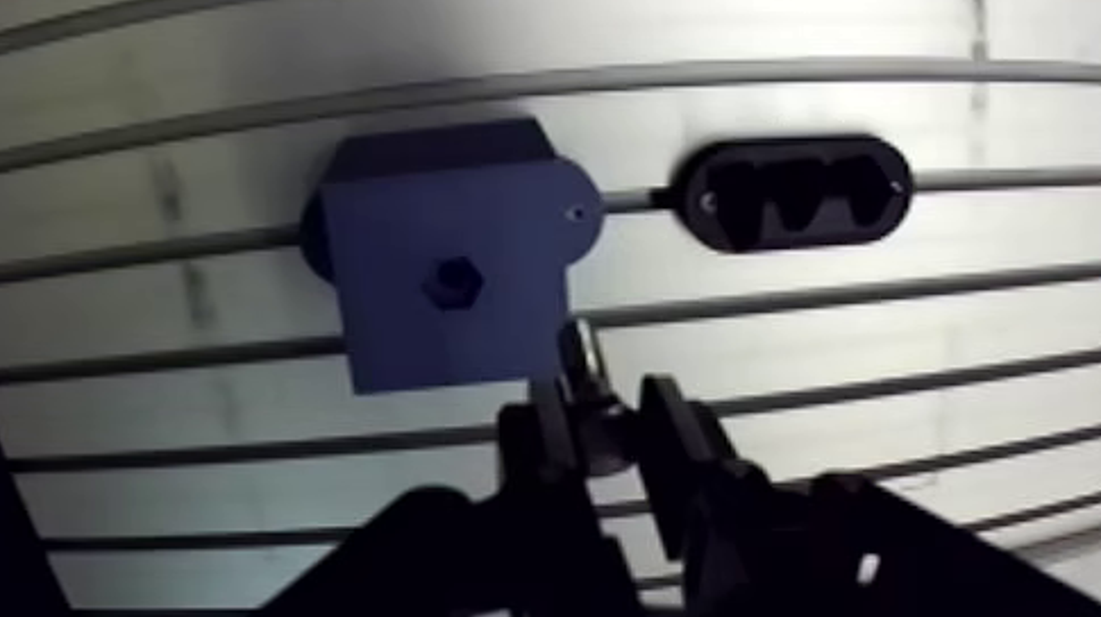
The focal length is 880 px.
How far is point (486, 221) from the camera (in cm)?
27.0
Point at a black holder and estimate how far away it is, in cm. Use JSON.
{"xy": [795, 191], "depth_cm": 30.8}
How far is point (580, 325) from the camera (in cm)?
20.4
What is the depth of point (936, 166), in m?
0.330
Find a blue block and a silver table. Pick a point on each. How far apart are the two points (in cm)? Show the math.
Blue block: at (398, 320), depth ≈ 28.4 cm
Silver table: at (990, 32), depth ≈ 30.5 cm
Difference in the image plane ≈ 27.8 cm
Depth difference = 30.5 - 28.4 = 2.1 cm
Straight-line distance = √(difference in the image plane² + depth difference²) = √(27.8² + 2.1²) = 27.9 cm
